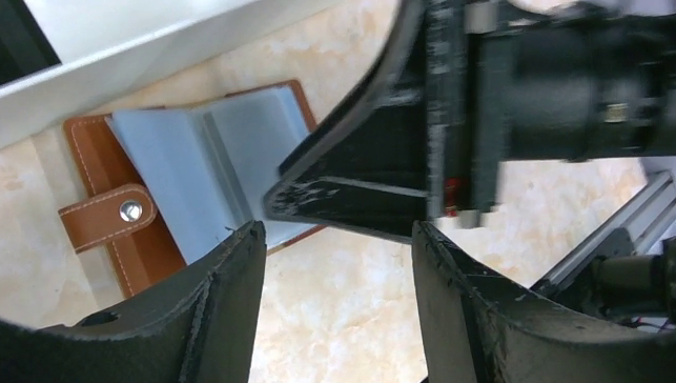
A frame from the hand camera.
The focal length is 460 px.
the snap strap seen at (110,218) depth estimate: 0.202 metres
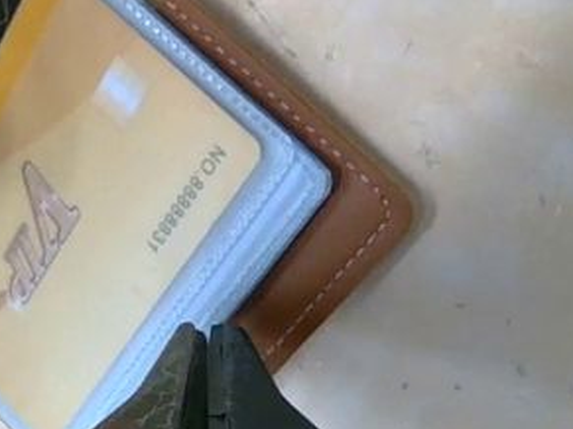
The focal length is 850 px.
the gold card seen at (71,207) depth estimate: 0.160 metres
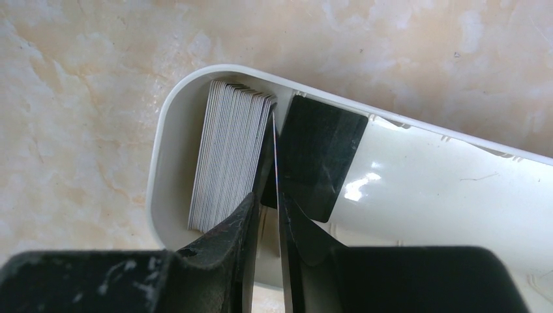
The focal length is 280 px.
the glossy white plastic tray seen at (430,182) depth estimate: 0.207 metres
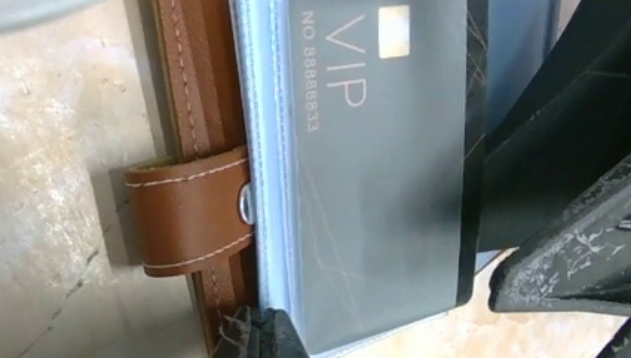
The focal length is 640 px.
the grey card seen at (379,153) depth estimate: 0.155 metres
